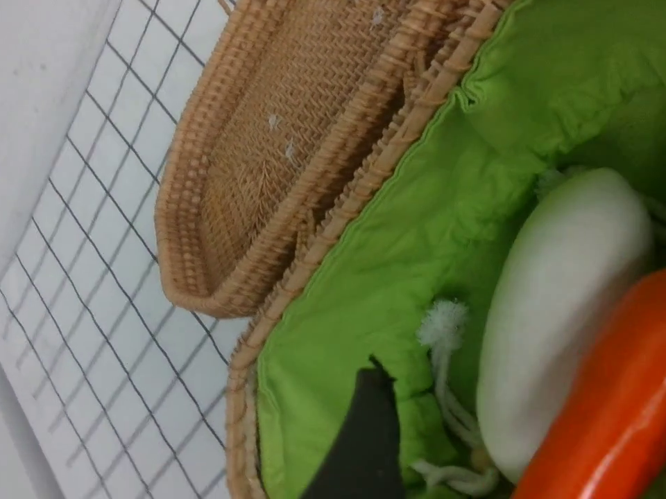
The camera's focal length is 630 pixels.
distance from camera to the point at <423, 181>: 8.8 in
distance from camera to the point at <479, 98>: 7.6 in
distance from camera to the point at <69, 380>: 23.4 in
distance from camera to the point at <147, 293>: 20.3 in
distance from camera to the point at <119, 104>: 21.1 in
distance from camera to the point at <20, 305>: 25.7 in
